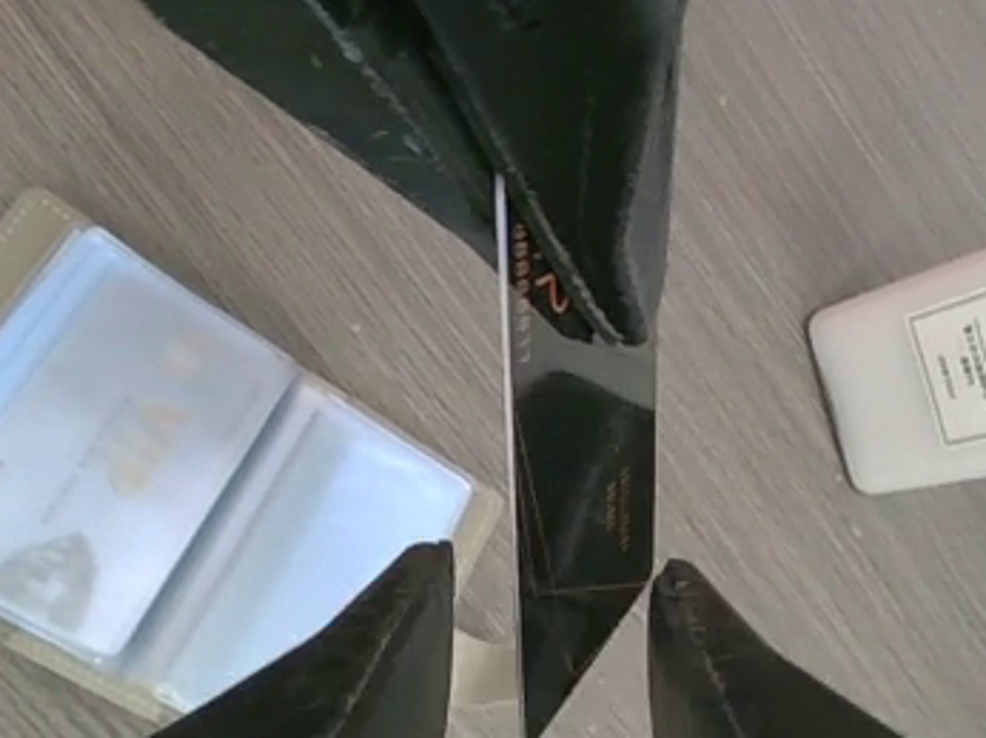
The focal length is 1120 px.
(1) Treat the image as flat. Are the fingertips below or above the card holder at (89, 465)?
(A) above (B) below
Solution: (B) below
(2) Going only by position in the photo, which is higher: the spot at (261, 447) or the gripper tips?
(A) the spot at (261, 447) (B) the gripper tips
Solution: (A) the spot at (261, 447)
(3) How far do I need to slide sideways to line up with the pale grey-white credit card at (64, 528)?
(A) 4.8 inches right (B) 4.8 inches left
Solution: (B) 4.8 inches left
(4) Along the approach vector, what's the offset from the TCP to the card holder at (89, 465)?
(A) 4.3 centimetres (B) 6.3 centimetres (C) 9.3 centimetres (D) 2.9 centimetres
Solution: (C) 9.3 centimetres
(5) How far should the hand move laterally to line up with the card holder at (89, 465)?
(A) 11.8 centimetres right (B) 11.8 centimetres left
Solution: (B) 11.8 centimetres left
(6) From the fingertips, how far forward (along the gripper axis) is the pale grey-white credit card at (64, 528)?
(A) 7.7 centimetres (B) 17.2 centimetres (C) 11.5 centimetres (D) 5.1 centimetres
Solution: (A) 7.7 centimetres
